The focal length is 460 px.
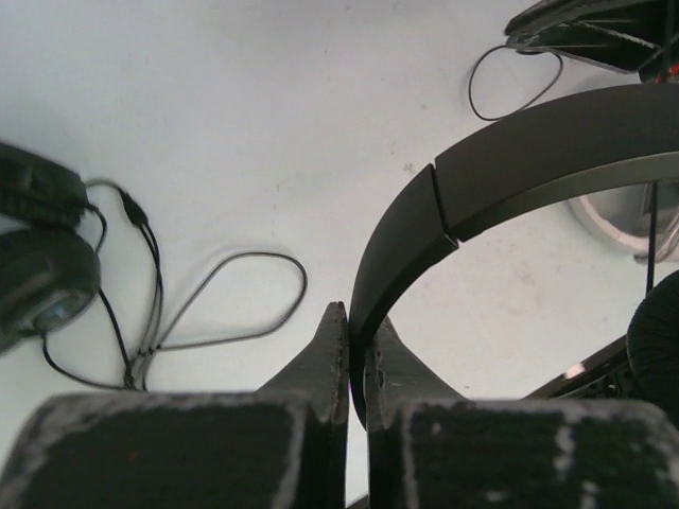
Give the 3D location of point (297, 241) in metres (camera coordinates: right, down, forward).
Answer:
(-0.041, -0.013, 0.459)

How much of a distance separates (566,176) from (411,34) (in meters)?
0.480

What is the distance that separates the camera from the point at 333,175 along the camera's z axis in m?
0.470

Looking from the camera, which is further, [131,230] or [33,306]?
[131,230]

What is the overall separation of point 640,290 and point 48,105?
0.642m

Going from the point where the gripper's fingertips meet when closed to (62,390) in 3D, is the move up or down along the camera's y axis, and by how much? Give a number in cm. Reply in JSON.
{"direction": "down", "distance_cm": 10.5}

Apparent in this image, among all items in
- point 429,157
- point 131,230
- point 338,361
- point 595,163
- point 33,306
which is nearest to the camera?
point 595,163

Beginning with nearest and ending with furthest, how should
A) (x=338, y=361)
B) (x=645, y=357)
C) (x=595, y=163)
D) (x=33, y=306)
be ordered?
(x=595, y=163)
(x=338, y=361)
(x=645, y=357)
(x=33, y=306)

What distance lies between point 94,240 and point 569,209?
487mm

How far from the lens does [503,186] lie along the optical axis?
8.0 cm

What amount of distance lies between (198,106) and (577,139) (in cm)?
44.6

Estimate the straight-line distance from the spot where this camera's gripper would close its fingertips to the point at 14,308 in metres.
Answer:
0.311

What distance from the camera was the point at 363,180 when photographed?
47.2 cm

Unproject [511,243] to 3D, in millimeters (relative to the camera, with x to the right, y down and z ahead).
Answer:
(185, -12, 478)

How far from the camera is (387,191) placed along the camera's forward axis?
18.62 inches

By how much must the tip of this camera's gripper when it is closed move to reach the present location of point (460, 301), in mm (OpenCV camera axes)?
(120, 31, 318)

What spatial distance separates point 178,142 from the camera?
46.0 centimetres

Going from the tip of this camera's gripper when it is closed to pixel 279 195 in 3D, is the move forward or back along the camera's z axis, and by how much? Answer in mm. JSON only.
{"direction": "forward", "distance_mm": 313}

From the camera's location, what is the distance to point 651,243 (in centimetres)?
42.0

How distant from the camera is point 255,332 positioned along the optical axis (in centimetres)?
44.5

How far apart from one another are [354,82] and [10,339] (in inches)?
15.21

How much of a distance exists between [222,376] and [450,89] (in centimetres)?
38.0

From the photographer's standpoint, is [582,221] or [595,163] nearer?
[595,163]

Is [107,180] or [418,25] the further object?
[418,25]

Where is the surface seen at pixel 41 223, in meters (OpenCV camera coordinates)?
(-0.232, -0.025, 0.369)

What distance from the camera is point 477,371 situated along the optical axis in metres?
0.460

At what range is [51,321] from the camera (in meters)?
0.382
